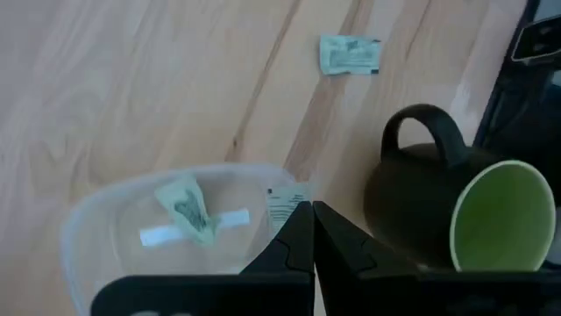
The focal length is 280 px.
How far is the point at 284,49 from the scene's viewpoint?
0.234 metres

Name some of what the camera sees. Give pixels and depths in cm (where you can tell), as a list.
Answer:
- crumpled packet [183,208]: 21.2 cm
- white-and-green packet [284,204]
- clear cup [175,229]

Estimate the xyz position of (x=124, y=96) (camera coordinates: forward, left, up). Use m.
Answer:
(0.203, 0.114, 0.046)

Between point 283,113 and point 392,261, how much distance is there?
188 mm

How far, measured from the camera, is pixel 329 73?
0.245 m

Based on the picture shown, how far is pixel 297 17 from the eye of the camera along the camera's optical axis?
0.770 ft

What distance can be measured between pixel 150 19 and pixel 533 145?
38.9cm

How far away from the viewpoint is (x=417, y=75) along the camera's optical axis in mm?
273

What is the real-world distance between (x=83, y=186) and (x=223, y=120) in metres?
0.110

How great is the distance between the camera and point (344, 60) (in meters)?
0.248

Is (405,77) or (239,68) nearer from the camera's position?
(239,68)

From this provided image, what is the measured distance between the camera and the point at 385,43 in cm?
26.1

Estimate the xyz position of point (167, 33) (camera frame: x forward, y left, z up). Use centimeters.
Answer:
(20.8, 8.5, 9.4)

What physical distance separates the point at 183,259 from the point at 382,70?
0.238m

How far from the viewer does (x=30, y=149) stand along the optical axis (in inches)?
7.47

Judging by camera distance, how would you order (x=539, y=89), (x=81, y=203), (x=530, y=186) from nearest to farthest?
(x=530, y=186) < (x=81, y=203) < (x=539, y=89)

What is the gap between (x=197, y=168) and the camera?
0.222 m
